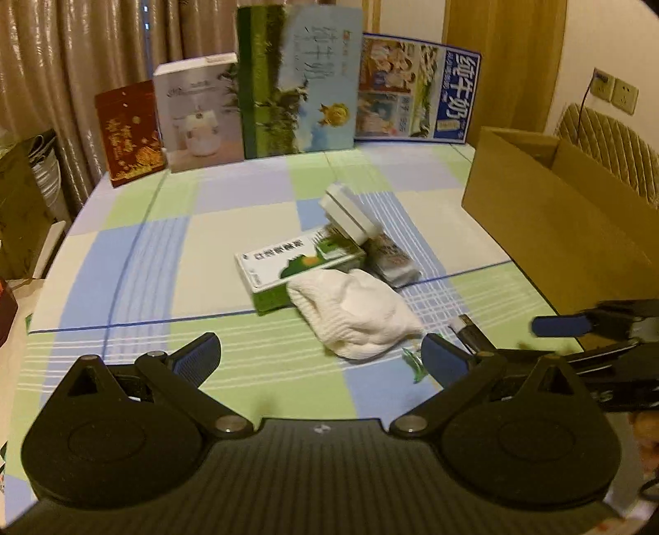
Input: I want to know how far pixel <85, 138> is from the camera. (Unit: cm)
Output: It's roughly 103 cm from the lens.
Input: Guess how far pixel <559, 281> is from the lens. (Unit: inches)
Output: Estimated at 10 in.
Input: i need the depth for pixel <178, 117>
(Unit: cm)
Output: Approximately 41 cm.
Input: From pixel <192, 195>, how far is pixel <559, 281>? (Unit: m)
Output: Close to 0.49 m.
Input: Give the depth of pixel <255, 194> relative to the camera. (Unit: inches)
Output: Around 17 in.
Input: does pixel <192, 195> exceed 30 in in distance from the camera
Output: No
